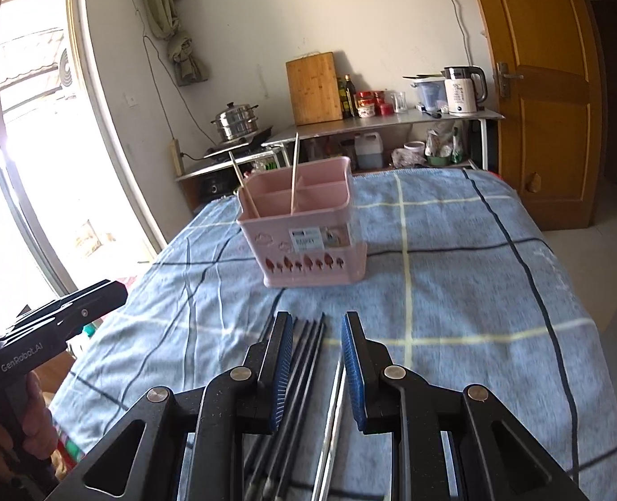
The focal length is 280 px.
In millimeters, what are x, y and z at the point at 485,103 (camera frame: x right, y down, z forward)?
(894, -753, 1033)

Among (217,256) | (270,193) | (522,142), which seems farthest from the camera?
(522,142)

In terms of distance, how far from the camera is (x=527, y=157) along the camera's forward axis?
1050 millimetres

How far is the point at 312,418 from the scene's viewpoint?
21.5cm

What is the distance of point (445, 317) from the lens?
10.28 inches

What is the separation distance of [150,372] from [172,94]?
1775 millimetres

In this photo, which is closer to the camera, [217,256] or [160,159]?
[217,256]

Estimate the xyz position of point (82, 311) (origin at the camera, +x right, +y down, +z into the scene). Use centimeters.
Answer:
(-14.6, 3.9, 12.9)

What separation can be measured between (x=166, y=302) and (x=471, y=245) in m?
0.490

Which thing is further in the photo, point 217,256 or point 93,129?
point 93,129

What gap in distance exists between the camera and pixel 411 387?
0.069m

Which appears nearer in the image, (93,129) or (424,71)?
(93,129)

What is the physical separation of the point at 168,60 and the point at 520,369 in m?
2.130

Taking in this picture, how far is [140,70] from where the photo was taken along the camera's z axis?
1157mm

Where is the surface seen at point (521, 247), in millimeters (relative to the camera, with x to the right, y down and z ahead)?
(295, -4, 299)

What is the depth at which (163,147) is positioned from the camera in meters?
1.432

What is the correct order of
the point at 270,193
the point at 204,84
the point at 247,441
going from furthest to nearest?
the point at 204,84, the point at 270,193, the point at 247,441

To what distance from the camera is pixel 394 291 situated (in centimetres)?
31.5

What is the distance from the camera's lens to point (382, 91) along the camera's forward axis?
139.8 cm

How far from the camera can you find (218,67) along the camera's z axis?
1514 millimetres

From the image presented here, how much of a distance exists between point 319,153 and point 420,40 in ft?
3.163

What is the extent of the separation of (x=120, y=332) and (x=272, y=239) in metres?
0.327

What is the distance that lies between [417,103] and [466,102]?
19.16 inches
